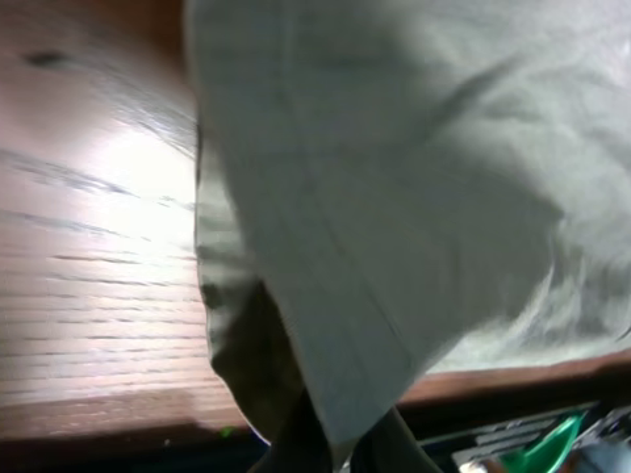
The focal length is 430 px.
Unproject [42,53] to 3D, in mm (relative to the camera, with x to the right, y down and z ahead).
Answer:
(-48, -33, 79)

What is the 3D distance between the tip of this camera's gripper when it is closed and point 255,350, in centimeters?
4.6

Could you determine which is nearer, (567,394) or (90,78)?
(90,78)

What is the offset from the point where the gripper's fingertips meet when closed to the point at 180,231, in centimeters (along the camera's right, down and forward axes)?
(-4.0, -3.5, 1.9)

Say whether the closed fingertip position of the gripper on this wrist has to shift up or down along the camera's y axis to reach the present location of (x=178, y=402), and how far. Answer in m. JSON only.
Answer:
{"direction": "down", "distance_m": 0.029}

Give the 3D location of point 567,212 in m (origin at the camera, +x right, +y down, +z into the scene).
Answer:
(0.089, -0.009, 0.145)

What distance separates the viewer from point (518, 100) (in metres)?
0.107

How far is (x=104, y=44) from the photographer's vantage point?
81mm

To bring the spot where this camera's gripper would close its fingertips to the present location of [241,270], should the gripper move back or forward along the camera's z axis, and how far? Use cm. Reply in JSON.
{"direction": "forward", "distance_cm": 2.5}

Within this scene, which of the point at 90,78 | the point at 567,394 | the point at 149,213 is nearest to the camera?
the point at 90,78

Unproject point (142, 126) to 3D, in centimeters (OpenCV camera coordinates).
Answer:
(-3.6, -2.3, 9.3)

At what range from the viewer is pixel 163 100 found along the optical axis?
90mm

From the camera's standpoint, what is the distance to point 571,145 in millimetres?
124

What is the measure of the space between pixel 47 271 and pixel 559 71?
13.8 centimetres

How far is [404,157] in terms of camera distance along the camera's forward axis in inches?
4.37

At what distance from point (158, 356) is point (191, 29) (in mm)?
104

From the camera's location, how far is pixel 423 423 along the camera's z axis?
238 millimetres

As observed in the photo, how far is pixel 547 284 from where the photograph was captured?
164 millimetres

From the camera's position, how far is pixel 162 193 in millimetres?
105

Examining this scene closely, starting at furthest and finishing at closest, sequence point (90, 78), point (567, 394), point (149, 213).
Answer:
point (567, 394)
point (149, 213)
point (90, 78)

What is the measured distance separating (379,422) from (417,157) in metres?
0.070

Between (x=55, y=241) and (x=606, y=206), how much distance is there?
6.94 inches

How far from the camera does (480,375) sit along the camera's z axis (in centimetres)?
24.3

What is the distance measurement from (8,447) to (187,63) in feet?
0.482

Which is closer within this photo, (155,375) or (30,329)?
(30,329)

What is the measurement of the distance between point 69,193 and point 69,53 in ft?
0.103

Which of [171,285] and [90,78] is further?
[171,285]
